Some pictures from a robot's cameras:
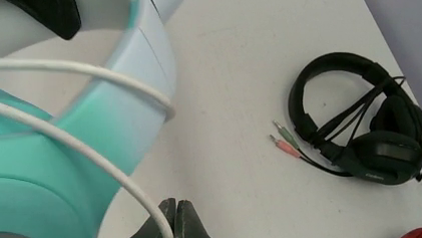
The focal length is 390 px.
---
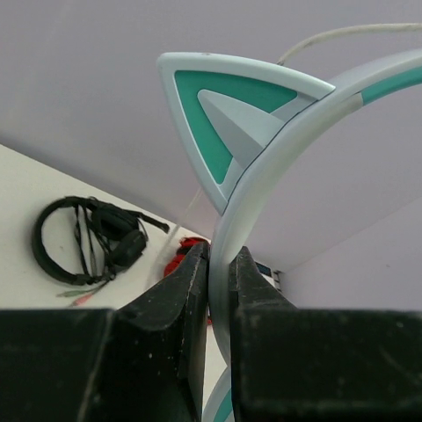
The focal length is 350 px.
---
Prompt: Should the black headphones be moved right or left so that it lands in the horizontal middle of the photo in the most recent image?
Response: right

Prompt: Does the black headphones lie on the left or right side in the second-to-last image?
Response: right

